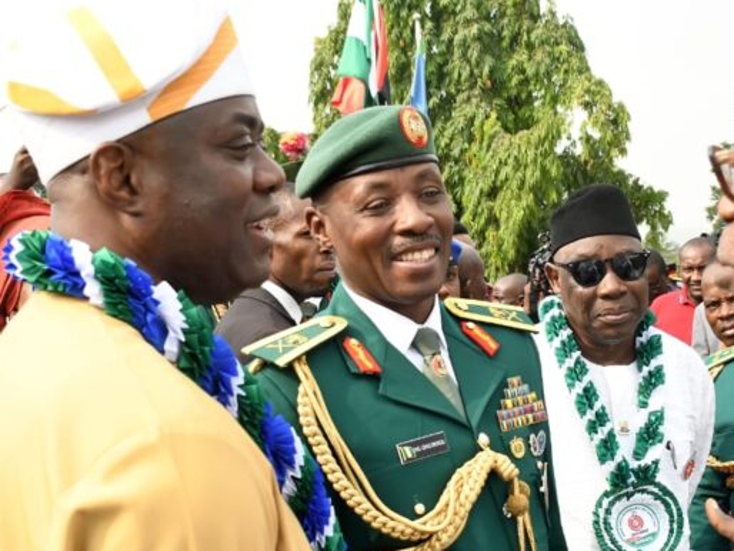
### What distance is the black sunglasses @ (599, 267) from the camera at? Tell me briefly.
Approximately 7.2 feet.

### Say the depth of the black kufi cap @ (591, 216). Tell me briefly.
7.3 feet from the camera.

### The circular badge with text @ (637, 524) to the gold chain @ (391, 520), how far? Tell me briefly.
1.8 feet

